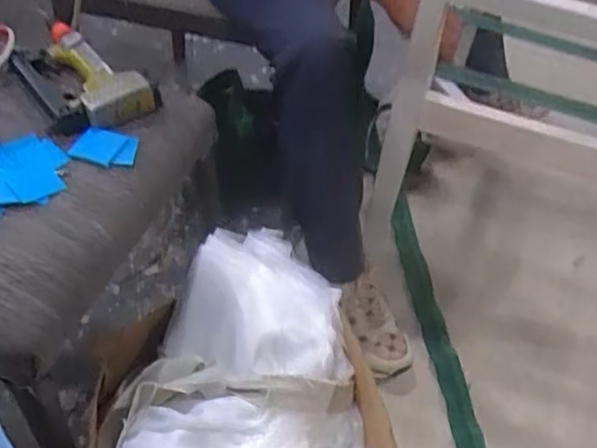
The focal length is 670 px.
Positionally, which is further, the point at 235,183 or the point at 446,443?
the point at 235,183

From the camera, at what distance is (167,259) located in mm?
1268

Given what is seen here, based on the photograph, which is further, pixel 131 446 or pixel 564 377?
pixel 564 377

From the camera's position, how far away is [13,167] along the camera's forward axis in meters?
0.734

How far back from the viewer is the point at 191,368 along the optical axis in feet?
2.681

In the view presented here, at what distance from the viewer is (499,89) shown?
100.6 cm

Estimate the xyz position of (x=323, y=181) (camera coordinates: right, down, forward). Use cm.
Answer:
(4.7, -8.0, 125.5)

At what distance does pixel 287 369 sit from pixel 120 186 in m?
0.298

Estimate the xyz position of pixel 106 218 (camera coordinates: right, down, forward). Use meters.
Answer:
(-0.205, -0.006, 0.717)

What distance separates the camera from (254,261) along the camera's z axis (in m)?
0.886

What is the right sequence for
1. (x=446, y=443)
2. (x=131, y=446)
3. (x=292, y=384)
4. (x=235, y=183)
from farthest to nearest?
(x=235, y=183), (x=446, y=443), (x=292, y=384), (x=131, y=446)

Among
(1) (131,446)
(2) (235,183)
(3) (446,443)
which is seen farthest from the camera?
(2) (235,183)

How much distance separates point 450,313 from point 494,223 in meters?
0.219

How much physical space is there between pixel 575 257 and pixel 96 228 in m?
0.989

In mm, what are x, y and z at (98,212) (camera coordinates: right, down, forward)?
(-215, -12, 720)

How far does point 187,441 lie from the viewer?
0.746m

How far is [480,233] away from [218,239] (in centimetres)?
62.4

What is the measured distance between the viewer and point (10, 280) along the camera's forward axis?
654 mm

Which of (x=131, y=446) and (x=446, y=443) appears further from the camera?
(x=446, y=443)

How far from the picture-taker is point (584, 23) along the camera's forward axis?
768 mm

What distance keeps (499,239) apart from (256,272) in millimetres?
608

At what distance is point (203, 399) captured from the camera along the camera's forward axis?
77.9 centimetres

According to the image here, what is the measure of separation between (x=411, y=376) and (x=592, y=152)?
46.6cm
